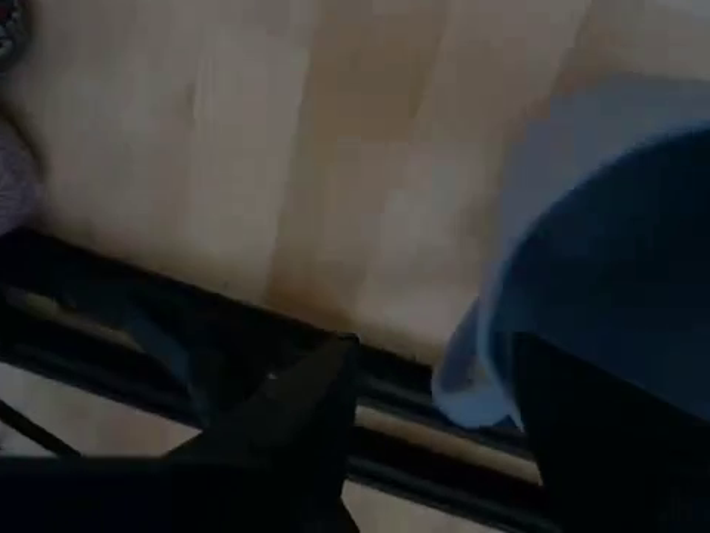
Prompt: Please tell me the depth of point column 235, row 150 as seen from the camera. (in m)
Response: 0.199m

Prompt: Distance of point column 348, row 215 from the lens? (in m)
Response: 0.202m

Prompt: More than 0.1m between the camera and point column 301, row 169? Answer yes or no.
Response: yes

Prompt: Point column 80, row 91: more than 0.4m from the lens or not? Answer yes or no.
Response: no

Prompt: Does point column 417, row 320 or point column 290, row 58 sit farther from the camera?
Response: point column 417, row 320

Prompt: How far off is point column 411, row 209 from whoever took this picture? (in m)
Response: 0.195m

